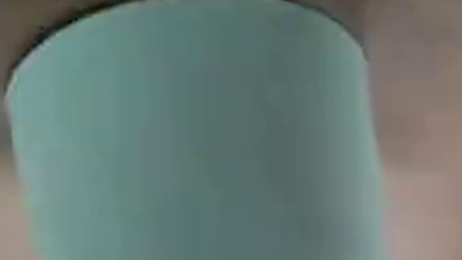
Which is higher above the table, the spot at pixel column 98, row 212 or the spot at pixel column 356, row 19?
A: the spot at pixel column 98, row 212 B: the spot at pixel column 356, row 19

A

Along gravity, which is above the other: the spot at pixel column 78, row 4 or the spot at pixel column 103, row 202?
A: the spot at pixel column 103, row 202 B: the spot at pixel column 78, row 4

A

